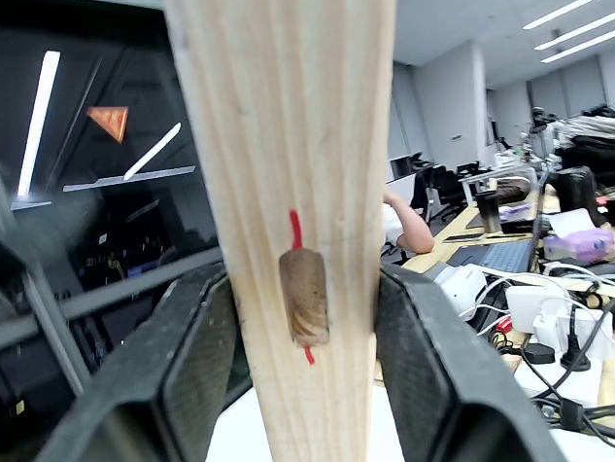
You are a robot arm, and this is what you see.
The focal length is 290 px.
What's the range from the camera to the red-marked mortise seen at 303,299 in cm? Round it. 8 centimeters
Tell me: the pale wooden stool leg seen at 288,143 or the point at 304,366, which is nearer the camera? The pale wooden stool leg seen at 288,143
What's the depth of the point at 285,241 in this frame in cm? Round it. 7 centimeters
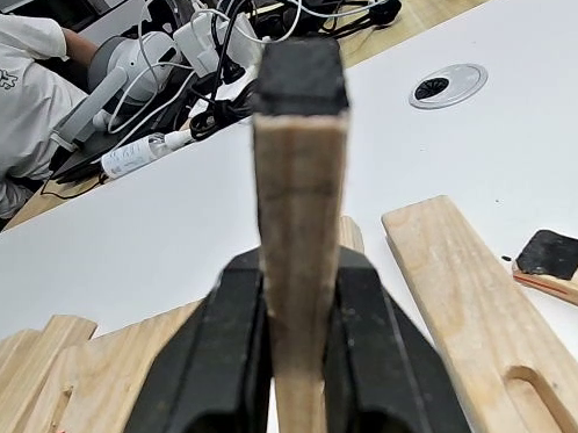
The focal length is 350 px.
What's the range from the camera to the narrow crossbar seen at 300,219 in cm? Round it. 6 centimeters
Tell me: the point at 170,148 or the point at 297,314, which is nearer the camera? The point at 297,314
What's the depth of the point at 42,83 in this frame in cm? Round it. 107 centimeters
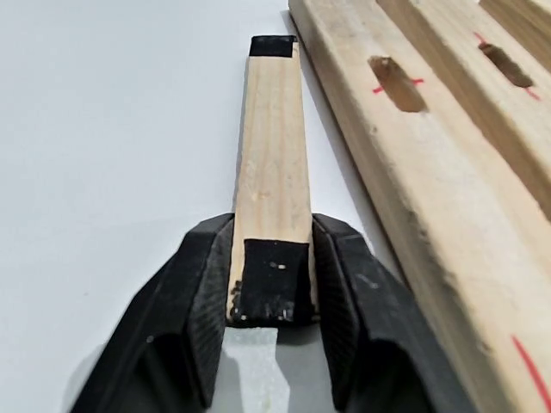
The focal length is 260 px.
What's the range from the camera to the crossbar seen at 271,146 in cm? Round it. 11 centimeters
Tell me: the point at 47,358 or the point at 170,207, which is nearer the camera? The point at 47,358
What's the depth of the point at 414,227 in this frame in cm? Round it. 9 centimeters
